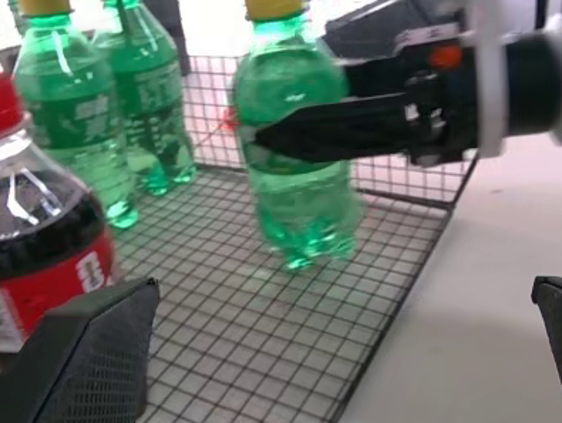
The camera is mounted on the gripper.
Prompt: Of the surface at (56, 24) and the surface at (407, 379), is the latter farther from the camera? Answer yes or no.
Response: No.

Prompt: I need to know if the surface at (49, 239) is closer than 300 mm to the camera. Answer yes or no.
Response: Yes.

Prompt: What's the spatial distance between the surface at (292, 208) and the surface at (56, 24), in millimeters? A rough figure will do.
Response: 177 mm.

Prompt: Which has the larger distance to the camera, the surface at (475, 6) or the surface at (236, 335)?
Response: The surface at (236, 335).

